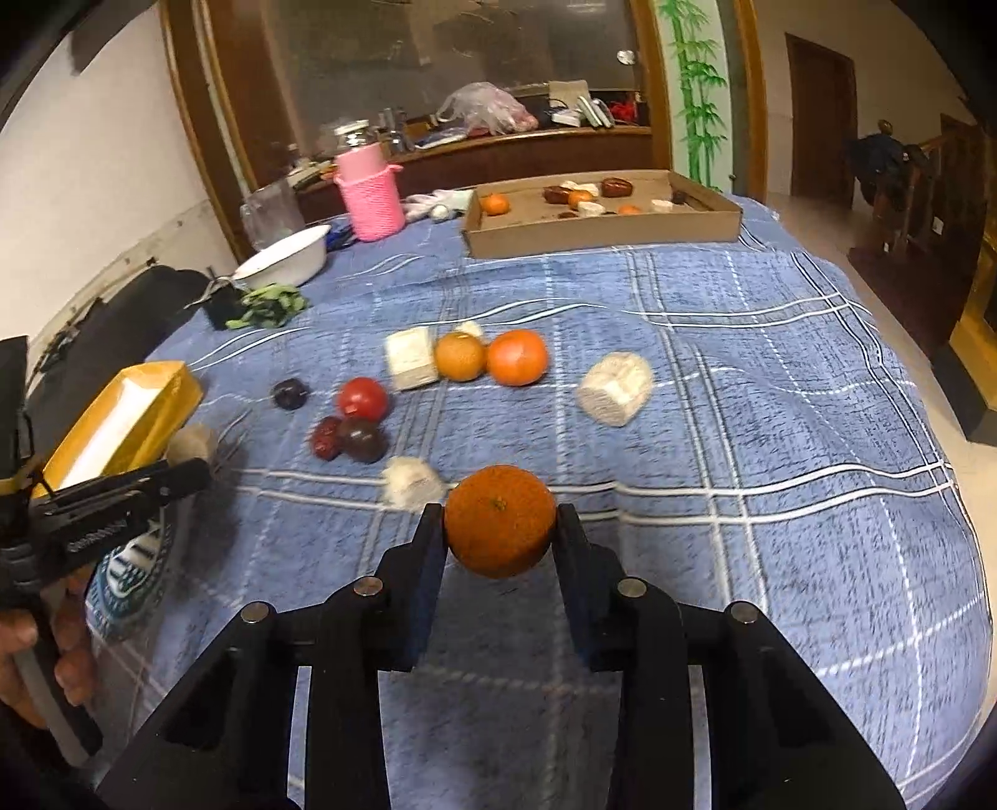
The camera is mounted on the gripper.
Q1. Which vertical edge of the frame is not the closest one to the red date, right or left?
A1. Right

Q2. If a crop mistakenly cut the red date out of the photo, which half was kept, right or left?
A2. Right

